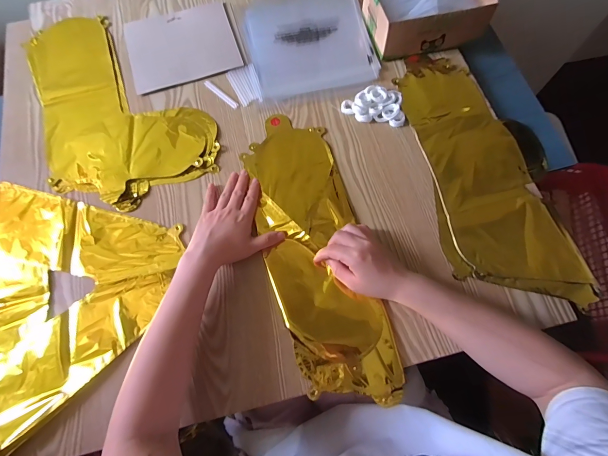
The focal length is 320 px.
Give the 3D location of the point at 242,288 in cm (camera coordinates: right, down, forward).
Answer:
(-8.5, 8.4, 44.0)

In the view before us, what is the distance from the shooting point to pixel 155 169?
0.507 meters

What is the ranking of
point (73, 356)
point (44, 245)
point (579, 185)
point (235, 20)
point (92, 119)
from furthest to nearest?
1. point (579, 185)
2. point (235, 20)
3. point (92, 119)
4. point (44, 245)
5. point (73, 356)

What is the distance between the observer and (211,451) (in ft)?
3.271

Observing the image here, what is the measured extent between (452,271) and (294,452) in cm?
34.5

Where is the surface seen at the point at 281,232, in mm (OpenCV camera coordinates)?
(-32, 7, 457)

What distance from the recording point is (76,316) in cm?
43.7

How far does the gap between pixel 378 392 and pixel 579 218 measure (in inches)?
33.45

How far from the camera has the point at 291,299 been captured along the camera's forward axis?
42.7 cm

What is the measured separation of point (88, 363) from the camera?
413 mm

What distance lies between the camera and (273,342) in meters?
0.415

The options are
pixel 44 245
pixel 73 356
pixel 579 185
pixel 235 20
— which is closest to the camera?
pixel 73 356

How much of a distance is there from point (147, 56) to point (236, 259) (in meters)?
0.444

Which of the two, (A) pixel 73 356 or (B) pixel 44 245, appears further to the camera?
(B) pixel 44 245

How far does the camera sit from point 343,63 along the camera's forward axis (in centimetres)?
56.7

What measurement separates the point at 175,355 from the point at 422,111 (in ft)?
1.658

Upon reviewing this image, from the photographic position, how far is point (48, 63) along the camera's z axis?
58.9 cm

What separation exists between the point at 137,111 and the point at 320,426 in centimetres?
59.4

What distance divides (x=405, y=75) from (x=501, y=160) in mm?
214

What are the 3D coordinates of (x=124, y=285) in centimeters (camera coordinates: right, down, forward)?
(-25.3, 8.1, 44.8)

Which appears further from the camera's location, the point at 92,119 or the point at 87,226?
the point at 92,119

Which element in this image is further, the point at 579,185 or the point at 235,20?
the point at 579,185

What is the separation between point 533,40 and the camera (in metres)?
1.337
